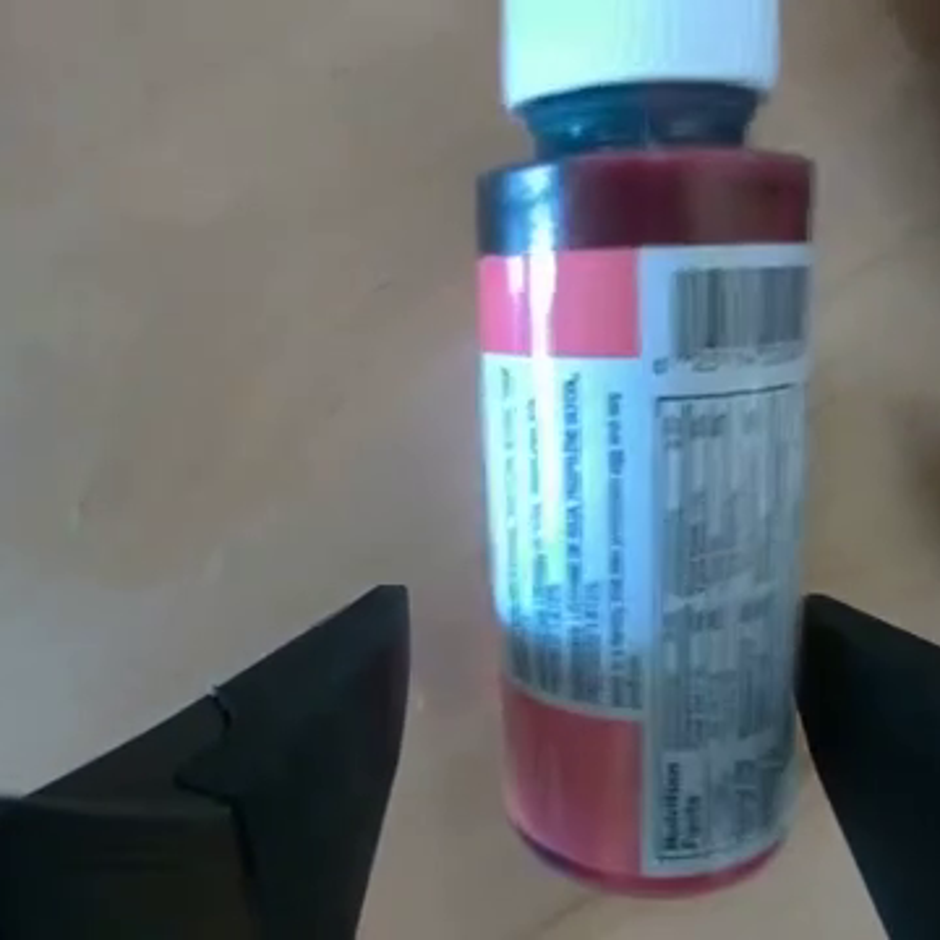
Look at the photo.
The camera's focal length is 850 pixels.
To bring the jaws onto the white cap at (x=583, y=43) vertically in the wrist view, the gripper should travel 66 mm up.
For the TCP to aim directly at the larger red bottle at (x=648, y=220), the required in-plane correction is 0 mm to the right and 51 mm up.
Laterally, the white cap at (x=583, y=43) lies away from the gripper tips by 5 mm to the left.
